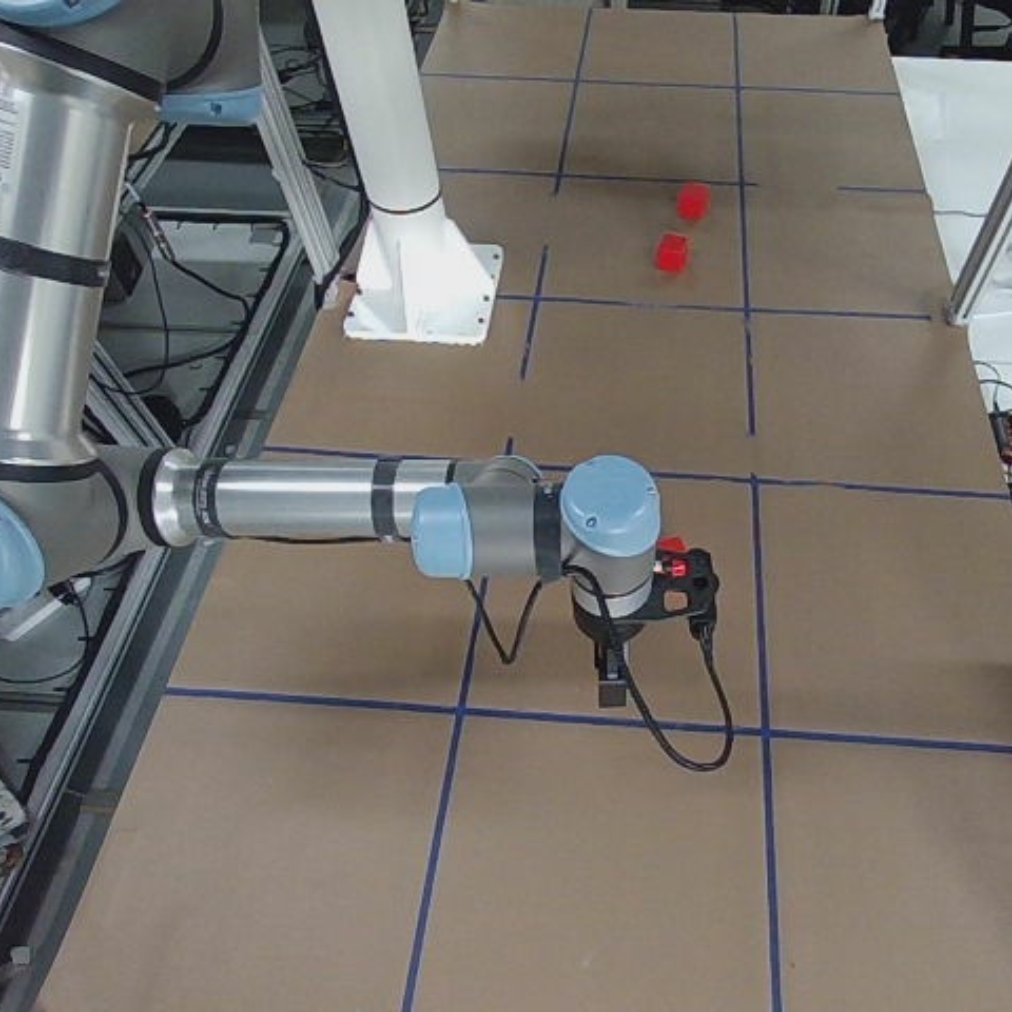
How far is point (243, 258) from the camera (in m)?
2.672
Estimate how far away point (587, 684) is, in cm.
104.4
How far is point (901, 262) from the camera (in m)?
1.555
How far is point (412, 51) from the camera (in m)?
1.104
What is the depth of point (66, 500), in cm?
60.2
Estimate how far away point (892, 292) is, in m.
1.498
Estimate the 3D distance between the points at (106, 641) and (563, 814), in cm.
146.2
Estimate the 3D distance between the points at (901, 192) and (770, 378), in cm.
64.9
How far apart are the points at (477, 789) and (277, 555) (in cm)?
46.8
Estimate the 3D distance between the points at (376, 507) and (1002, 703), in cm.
84.2
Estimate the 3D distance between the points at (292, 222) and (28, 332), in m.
0.852
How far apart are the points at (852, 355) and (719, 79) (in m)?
0.984
